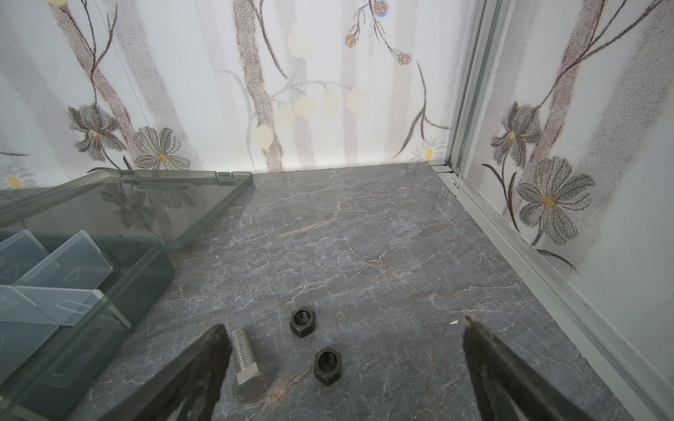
Pixel (290, 226) and pixel (140, 283): which one is nearer to the camera? Answer: That's pixel (140, 283).
Where along the depth axis is pixel (324, 301), counting from the camera? Answer: Approximately 9.4 inches.
Depth estimate for pixel (595, 34), please. Answer: I'd say 9.9 inches.
At what distance from the camera does pixel (530, 200) appear? Answer: 13.7 inches.
Find the depth of pixel (555, 89). Answer: Roughly 11.7 inches.
Where along the depth axis is pixel (341, 103), counting from the camera? Answer: 18.0 inches, roughly.
